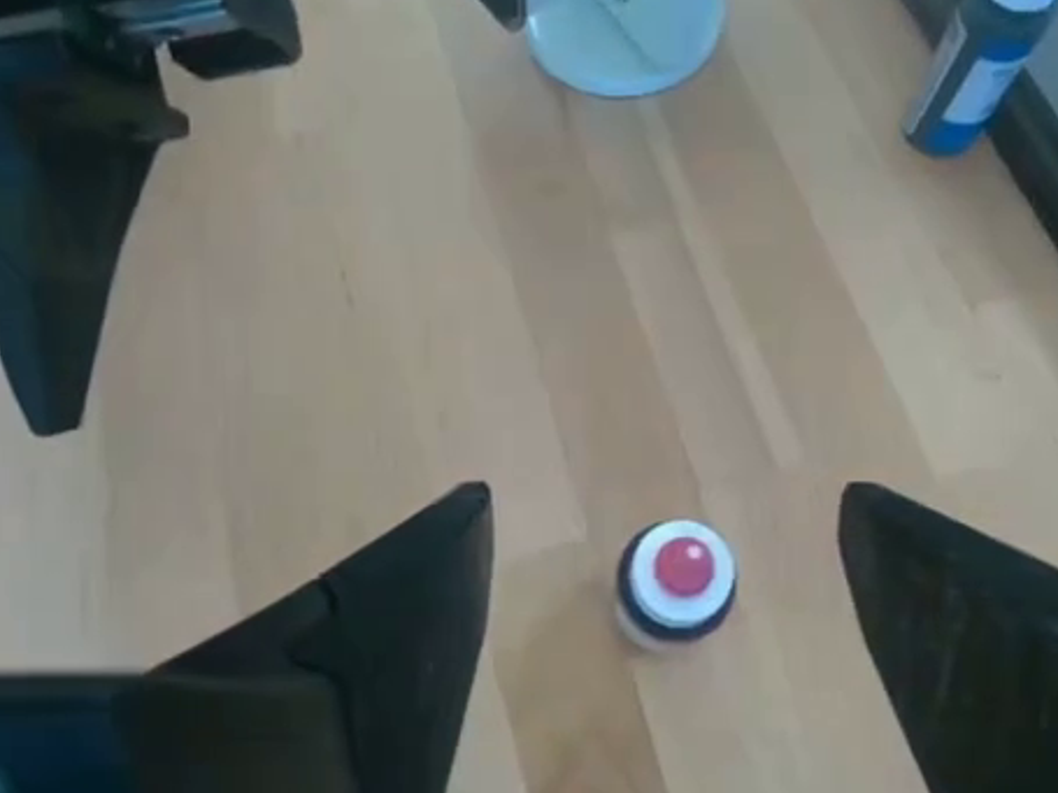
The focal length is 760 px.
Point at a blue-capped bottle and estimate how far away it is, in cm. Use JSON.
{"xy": [961, 77], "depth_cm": 32.3}
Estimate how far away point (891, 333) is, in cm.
32.9
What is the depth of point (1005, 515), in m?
0.299
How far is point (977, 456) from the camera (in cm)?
30.8
